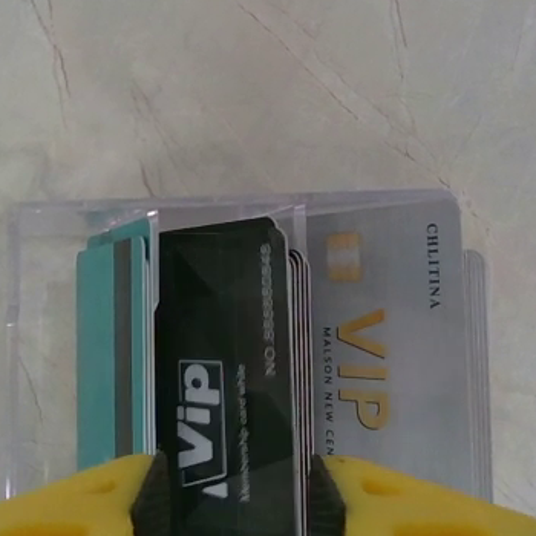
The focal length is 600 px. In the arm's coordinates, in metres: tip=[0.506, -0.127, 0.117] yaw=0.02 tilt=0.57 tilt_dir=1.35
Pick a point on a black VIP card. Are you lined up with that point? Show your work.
Black VIP card: pixel (224, 423)
Where the gripper would land: (211, 438)
Error right in the image ≈ 0.003 m
Error up in the image ≈ 0.003 m
Image right, in the arm's axes = (cos(yaw), sin(yaw)) = (cos(0.02), sin(0.02)) = (1.000, 0.020)
Image up, in the arm's axes = (-sin(yaw), cos(yaw)) = (-0.020, 1.000)
Move = error right · image right + error up · image up = 0.003 · (1.000, 0.020) + 0.003 · (-0.020, 1.000) = (0.003, 0.003) m
Goal = tip + move = (0.506, -0.127) + (0.003, 0.003) = (0.509, -0.124) m
Distance to move = √(0.003² + 0.003²) = 0.004 m
Lined up (within 0.02 m)? 0.004 < 0.02, so yes
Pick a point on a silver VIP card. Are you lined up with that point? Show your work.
Silver VIP card: pixel (394, 395)
Where the gripper would land: (211, 438)
Error right in the image ≈ 0.039 m
Error up in the image ≈ 0.009 m
Image right, in the arm's axes = (cos(yaw), sin(yaw)) = (cos(0.02), sin(0.02)) = (1.000, 0.020)
Image up, in the arm's axes = (-sin(yaw), cos(yaw)) = (-0.020, 1.000)
Move = error right · image right + error up · image up = 0.039 · (1.000, 0.020) + 0.009 · (-0.020, 1.000) = (0.039, 0.010) m
Goal = tip + move = (0.506, -0.127) + (0.039, 0.010) = (0.545, -0.117) m
Distance to move = √(0.039² + 0.010²) = 0.040 m
Lined up (within 0.02 m)? 0.040 ≥ 0.02, so no
